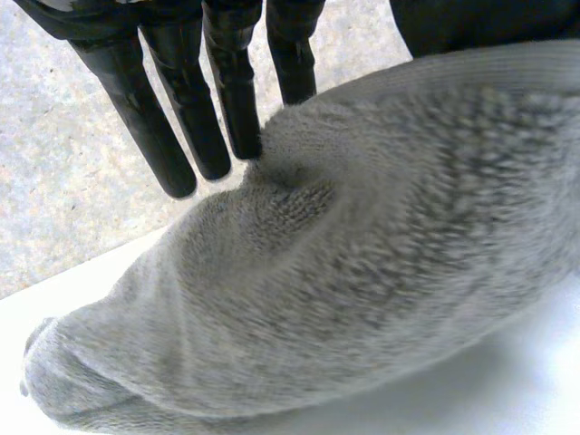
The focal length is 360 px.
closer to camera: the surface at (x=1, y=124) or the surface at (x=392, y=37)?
surface at (x=1, y=124)
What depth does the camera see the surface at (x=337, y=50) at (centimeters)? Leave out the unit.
78.9
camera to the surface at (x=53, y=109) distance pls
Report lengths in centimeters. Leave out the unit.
58.9
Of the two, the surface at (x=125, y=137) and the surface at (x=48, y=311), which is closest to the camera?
surface at (x=48, y=311)
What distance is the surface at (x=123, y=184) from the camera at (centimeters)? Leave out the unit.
65.6
